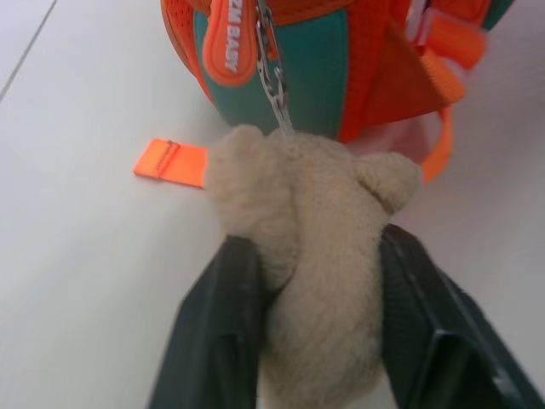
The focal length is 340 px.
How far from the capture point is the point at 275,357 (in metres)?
0.075

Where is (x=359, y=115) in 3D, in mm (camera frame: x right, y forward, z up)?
(37, 140, 38)

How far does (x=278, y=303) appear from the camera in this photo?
7.7 centimetres

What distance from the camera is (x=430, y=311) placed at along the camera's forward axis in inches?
2.41

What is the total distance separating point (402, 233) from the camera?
83 millimetres

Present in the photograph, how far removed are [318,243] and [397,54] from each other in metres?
0.081

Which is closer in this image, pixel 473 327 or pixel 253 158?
pixel 473 327

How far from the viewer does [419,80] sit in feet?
0.414

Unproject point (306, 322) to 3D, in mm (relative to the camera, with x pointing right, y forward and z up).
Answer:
(7, 72, -25)

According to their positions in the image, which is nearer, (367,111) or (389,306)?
(389,306)

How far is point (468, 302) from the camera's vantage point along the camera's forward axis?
6.4 centimetres

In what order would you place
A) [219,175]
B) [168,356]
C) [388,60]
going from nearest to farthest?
[168,356] → [219,175] → [388,60]

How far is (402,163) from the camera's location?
100mm

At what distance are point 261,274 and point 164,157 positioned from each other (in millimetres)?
117

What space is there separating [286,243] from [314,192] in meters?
0.018

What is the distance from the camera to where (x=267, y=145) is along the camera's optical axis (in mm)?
91

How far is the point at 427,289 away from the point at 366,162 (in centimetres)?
4.6

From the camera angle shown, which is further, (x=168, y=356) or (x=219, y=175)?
(x=219, y=175)

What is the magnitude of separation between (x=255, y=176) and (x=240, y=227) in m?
0.014

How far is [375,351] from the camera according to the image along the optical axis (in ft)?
0.242

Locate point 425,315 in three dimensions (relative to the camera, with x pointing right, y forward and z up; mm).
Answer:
(28, 61, -20)

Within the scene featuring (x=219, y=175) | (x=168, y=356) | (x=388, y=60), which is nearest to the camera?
(x=168, y=356)

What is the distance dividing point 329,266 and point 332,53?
0.077 m
